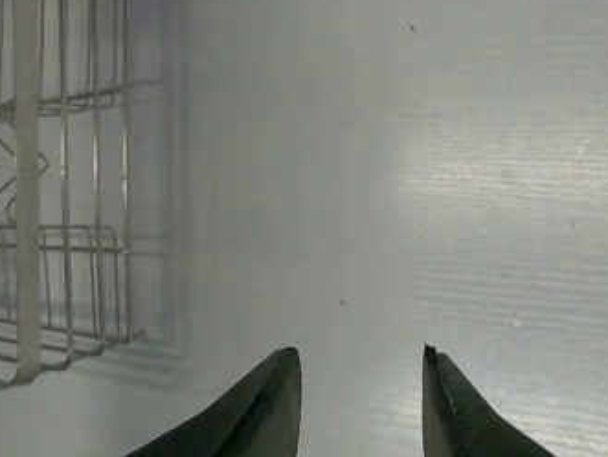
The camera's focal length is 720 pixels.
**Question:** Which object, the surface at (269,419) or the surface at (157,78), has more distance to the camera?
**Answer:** surface at (157,78)

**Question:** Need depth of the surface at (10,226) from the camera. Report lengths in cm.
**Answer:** 65.3

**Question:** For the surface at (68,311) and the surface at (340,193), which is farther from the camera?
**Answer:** surface at (68,311)

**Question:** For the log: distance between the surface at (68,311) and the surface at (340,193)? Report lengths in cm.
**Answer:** 28.0

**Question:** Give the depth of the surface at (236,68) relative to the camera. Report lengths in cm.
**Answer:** 47.5

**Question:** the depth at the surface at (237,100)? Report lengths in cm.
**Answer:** 47.4

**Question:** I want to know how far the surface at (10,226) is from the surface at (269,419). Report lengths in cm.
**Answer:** 58.8

